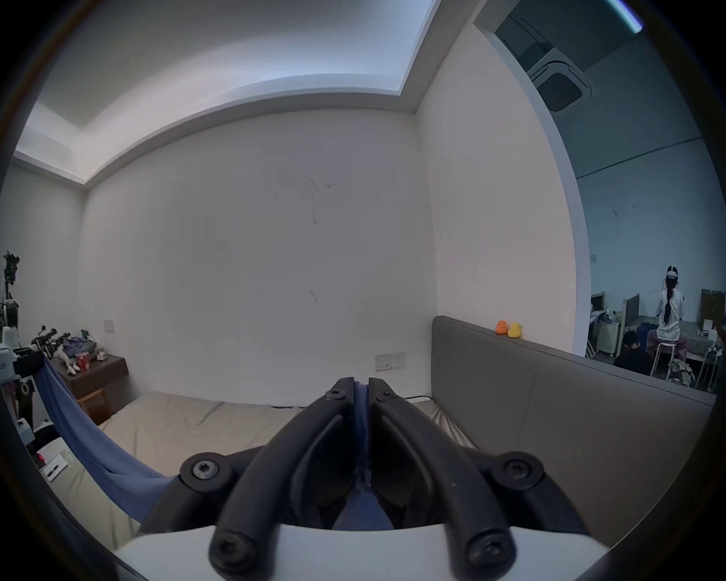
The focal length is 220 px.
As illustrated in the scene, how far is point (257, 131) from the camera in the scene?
1008 mm

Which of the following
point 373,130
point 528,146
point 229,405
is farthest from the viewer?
point 373,130

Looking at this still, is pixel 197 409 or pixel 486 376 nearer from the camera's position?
pixel 486 376

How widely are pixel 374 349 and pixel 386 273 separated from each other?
409 millimetres

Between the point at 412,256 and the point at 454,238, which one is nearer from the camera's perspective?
the point at 454,238

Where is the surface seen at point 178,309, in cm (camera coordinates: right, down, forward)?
(-110.0, 11.5, 98.2)

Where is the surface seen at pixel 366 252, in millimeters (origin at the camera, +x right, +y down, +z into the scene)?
(19, -199, 1117)

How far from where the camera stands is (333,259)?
1.097m

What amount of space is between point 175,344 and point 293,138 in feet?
4.753

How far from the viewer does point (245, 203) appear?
1.025 metres

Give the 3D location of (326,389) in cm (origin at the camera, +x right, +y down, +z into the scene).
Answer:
(-20.4, 54.8, 111.1)

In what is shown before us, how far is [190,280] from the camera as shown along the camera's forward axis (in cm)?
99.2

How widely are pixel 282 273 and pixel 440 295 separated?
2.791 feet

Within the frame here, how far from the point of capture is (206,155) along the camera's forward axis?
0.968 m

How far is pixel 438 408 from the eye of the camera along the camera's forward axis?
1012 millimetres

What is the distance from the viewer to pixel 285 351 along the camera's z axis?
1.078 meters

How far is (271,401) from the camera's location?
3.512 ft

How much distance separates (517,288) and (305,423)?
28.46 inches

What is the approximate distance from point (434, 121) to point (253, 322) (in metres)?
1.483

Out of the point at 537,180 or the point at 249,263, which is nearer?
the point at 537,180

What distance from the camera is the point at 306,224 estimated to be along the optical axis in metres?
1.074

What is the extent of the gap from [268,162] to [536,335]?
146.7cm

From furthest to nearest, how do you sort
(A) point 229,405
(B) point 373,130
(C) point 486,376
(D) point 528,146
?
(B) point 373,130
(A) point 229,405
(C) point 486,376
(D) point 528,146
